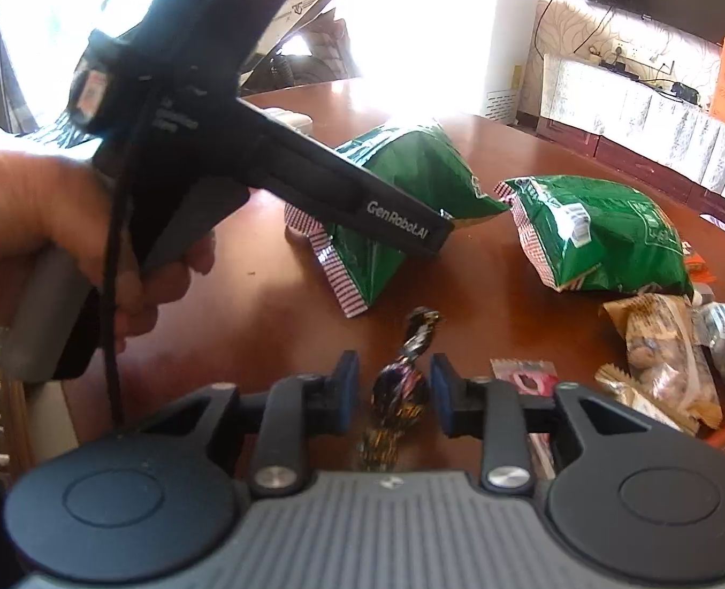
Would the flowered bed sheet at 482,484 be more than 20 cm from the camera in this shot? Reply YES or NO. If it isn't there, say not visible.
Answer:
not visible
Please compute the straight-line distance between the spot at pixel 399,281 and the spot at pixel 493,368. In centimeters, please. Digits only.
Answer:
8
